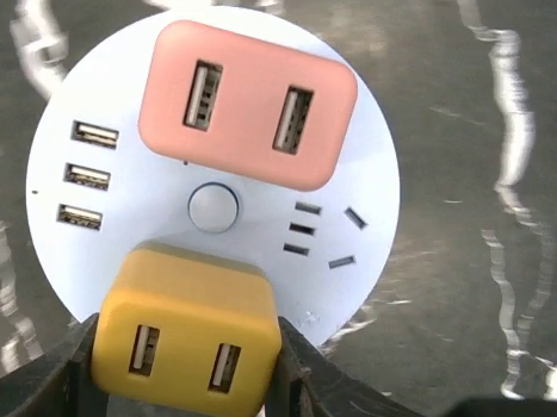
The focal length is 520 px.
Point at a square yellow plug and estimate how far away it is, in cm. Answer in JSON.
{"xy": [187, 334], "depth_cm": 11.3}
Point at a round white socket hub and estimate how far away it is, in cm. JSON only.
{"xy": [118, 197], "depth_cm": 14.7}
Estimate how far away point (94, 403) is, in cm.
11.9
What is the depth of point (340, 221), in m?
0.148
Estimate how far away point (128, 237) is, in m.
0.150
